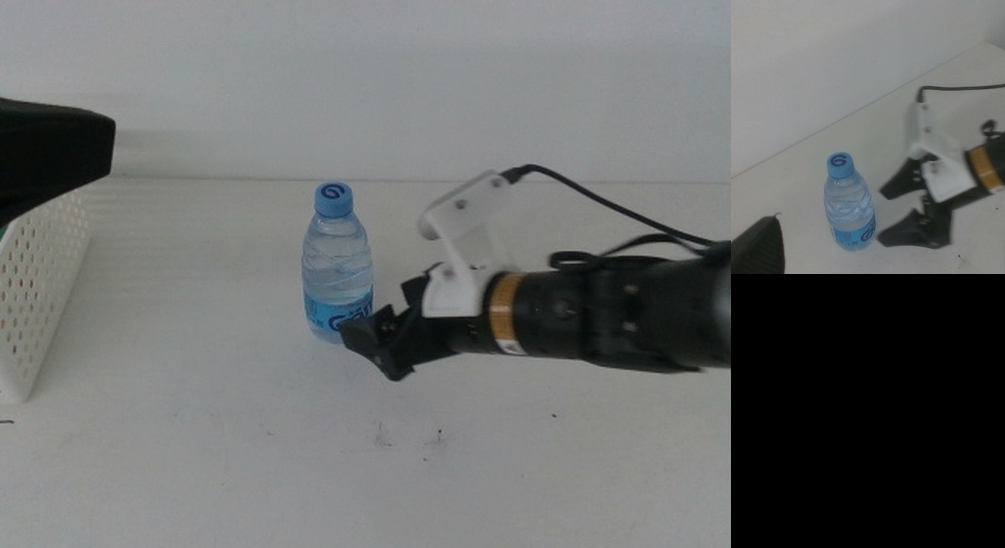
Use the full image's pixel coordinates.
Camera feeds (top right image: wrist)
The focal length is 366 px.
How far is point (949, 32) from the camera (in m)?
0.811
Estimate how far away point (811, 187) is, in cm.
63.0
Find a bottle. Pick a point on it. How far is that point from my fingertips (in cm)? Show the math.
Where the fingertips would meet: pixel (898, 235), depth ≈ 11.9 cm
Bottle: pixel (848, 205), depth ≈ 46.1 cm
Ahead = object depth − fingertip depth = 46.1 − 11.9 = 34.2 cm
Right of the fingertips ≈ -5.1 cm
Down from the fingertips ≈ 4.4 cm
Straight-line distance = √(ahead² + right² + down²) = √(34.2² + (-5.1)² + 4.4²) = 34.9 cm
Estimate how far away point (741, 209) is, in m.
0.609
